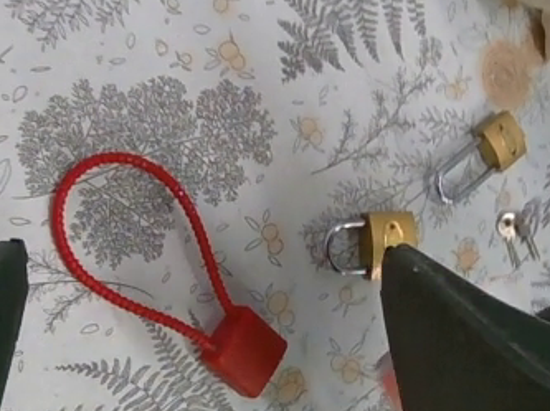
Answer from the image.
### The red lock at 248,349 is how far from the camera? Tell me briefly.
Close to 340 mm.

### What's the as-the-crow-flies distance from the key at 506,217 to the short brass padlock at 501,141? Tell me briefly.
Somewhere around 49 mm.

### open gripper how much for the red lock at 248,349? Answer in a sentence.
I'd say 36 mm.

